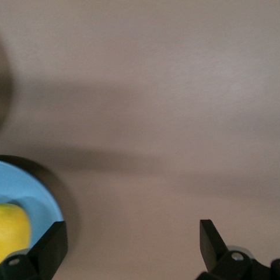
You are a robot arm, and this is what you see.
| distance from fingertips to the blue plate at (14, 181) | 8.5 inches. |
